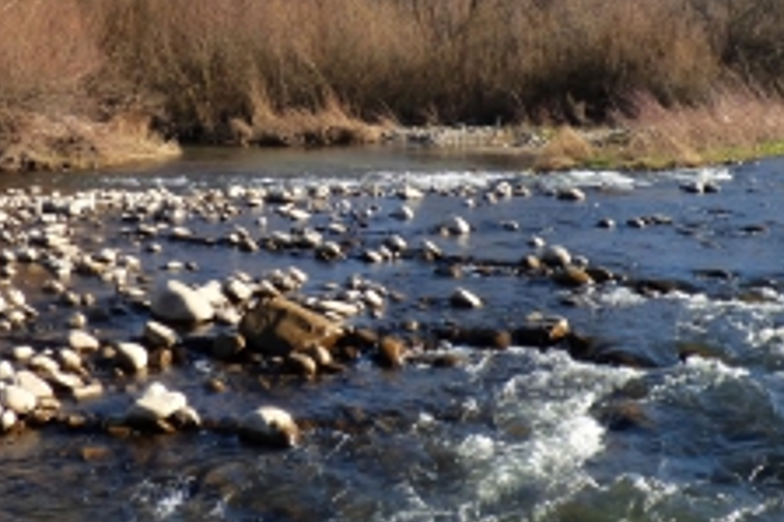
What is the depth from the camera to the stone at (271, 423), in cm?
608.2
